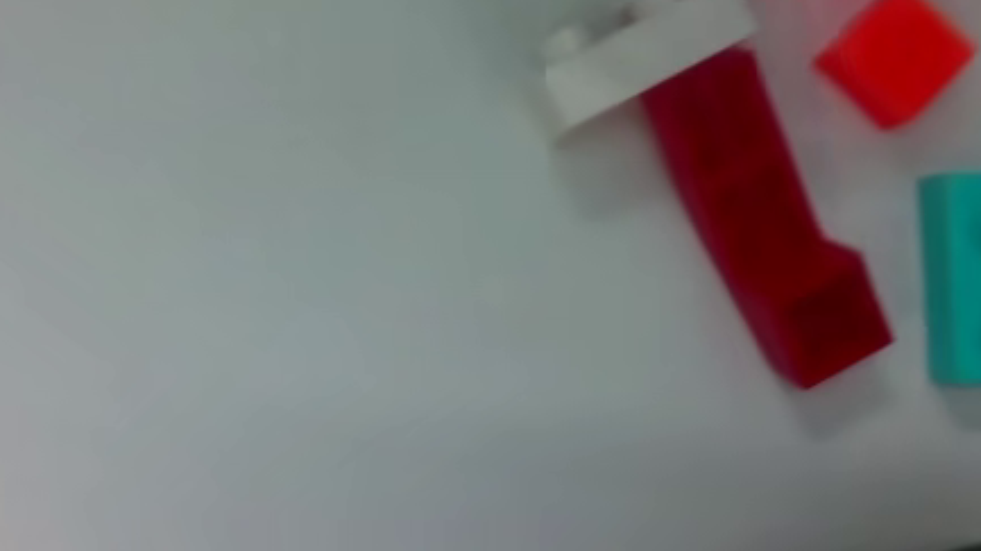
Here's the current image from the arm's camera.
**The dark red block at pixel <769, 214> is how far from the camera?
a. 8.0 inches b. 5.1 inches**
a

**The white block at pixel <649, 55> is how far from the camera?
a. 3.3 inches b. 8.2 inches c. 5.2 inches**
b

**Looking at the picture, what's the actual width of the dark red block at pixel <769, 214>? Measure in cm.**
1.6 centimetres

